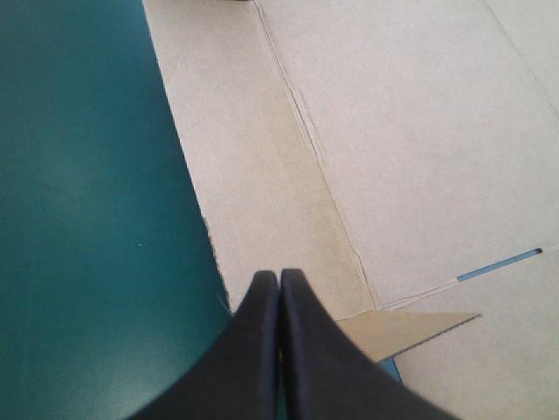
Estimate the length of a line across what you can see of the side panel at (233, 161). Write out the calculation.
Actual size ≈ 9.1 cm
Opposite edges: (190, 175), (304, 140)
Apparent size = √((304 − 190)² + (175 − 140)²) = 119 px
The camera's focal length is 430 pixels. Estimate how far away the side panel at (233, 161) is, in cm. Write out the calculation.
Distance from the camera = focal length × actual size / apparent size = 430 × 9.1 / 119 = 32.9 cm
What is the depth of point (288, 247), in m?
0.306
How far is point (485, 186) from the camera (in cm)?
30.9
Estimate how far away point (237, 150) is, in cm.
33.0
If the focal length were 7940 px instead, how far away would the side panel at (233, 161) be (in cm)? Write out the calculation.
Distance from the camera = focal length × actual size / apparent size = 7940 × 9.1 / 119 = 607.2 cm
